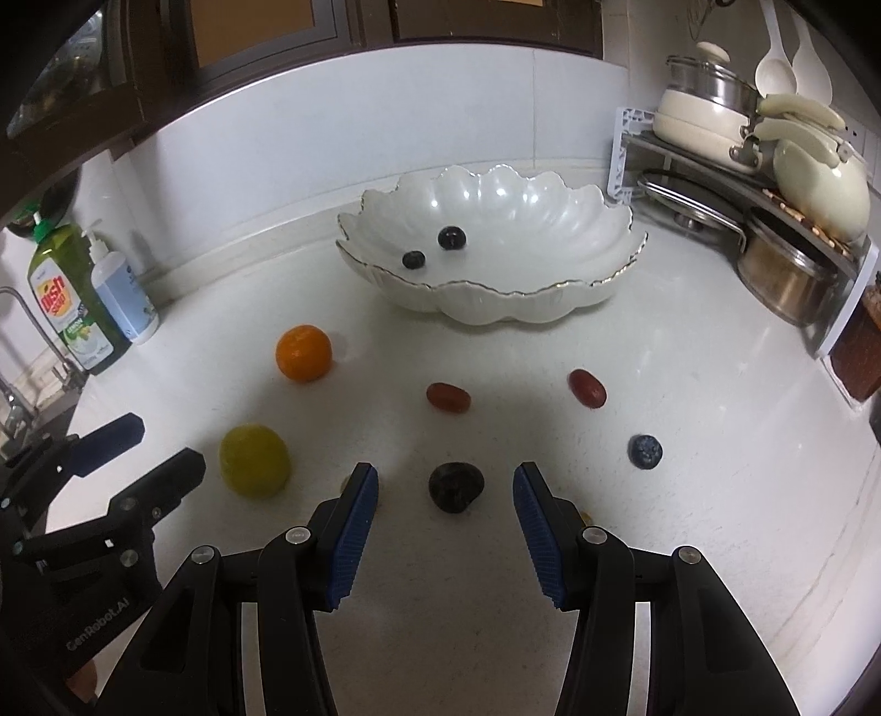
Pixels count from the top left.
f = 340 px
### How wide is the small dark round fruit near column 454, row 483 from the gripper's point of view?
It measures about 0.029 metres.

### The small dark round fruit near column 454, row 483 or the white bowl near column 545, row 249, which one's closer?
The small dark round fruit is nearer the lens.

